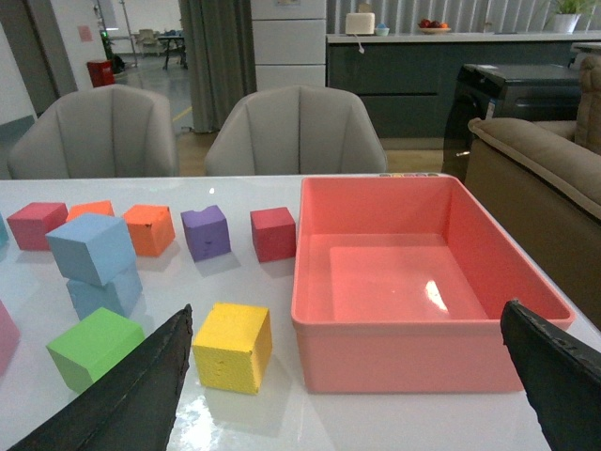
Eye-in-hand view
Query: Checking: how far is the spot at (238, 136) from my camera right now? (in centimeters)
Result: 99 centimeters.
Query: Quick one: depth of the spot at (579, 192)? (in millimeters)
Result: 1016 millimeters.
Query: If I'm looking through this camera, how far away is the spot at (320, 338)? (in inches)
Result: 13 inches.
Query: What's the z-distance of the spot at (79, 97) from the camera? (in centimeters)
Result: 105 centimeters.
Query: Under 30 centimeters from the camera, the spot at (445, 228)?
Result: No.
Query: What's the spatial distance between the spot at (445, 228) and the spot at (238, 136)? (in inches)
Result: 24 inches.
